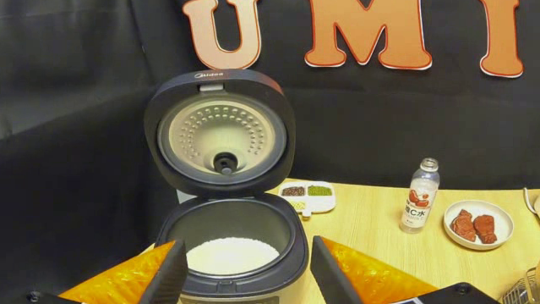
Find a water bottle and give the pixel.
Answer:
[420, 206]

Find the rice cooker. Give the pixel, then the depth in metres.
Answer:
(242, 297), 0.284 metres

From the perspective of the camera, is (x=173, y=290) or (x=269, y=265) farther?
(x=269, y=265)

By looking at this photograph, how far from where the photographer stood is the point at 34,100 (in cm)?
53.9

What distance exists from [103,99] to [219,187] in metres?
0.654

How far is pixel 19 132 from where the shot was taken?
0.493 metres

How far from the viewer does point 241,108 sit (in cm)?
37.5

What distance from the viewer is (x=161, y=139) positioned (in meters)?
0.403

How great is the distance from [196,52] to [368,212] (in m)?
0.854

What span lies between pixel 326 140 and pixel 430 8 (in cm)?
54.3

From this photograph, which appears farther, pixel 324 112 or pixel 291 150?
pixel 324 112

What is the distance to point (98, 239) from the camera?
2.651 ft

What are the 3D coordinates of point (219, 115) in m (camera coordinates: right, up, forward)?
(-0.075, 0.061, 0.389)

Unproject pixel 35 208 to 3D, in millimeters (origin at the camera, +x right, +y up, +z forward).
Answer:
(-678, -211, 558)

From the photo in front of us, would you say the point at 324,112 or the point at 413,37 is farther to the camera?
the point at 324,112

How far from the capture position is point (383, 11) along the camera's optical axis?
57.9cm

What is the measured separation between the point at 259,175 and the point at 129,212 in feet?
2.598

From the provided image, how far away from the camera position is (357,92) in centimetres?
71.5

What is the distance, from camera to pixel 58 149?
633 millimetres

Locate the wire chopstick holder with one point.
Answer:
(523, 294)

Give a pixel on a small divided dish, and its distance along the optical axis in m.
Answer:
[306,196], 0.736 m
